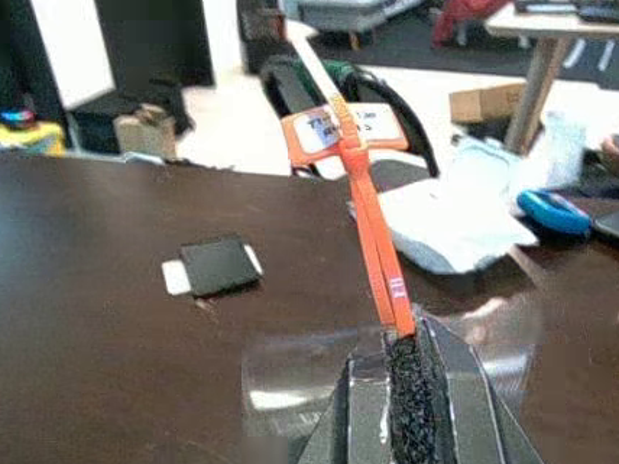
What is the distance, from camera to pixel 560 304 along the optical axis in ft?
1.47

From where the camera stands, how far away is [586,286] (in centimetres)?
46.5

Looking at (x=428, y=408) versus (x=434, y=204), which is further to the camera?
(x=434, y=204)

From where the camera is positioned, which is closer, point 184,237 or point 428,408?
point 428,408

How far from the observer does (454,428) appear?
7.5 cm

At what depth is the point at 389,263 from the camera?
110 millimetres

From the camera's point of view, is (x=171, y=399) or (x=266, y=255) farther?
(x=266, y=255)

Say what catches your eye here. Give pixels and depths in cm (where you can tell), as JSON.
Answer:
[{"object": "orange hook", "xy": [362, 211], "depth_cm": 11.6}, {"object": "clear plastic bag", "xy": [305, 362]}]

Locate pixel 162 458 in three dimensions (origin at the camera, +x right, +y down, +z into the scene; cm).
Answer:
(-8.7, 13.4, 34.5)

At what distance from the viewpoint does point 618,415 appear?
0.34m

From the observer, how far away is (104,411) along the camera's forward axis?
388mm

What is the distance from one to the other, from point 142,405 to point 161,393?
0.01 meters

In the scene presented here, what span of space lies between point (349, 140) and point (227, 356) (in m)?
0.33

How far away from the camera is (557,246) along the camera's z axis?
1.706ft

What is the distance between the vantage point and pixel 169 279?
51.8cm

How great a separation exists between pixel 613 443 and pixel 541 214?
24.6 cm

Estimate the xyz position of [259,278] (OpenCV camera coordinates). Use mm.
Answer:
(-43, 40, 512)
